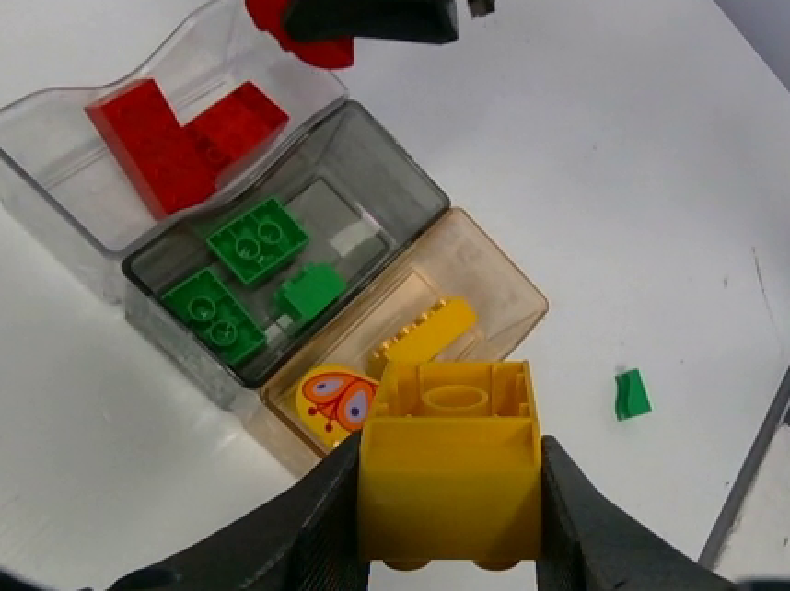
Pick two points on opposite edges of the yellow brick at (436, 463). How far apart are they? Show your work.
Physical span ~ 3.0 cm
Edges: (361, 463), (538, 463)
Span in pixels = 538 - 361 = 177 px
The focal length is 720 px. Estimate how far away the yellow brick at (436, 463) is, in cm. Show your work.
Depth = focal length * physical span / span in pixels = 720 * 3.0 / 177 = 12.2 cm
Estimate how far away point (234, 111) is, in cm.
40.3
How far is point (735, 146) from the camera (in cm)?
66.4
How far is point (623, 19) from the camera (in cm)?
63.5
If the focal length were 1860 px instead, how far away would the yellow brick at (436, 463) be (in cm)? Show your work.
Depth = focal length * physical span / span in pixels = 1860 * 3.0 / 177 = 31.5 cm
